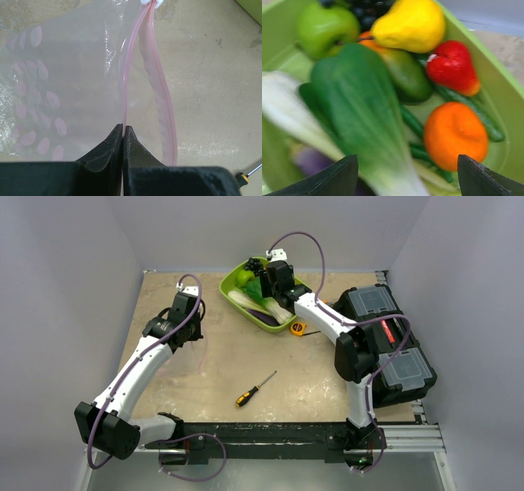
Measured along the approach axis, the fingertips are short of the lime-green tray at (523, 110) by 0.113 m.
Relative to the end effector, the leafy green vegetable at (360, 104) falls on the left.
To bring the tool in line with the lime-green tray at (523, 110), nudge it right.
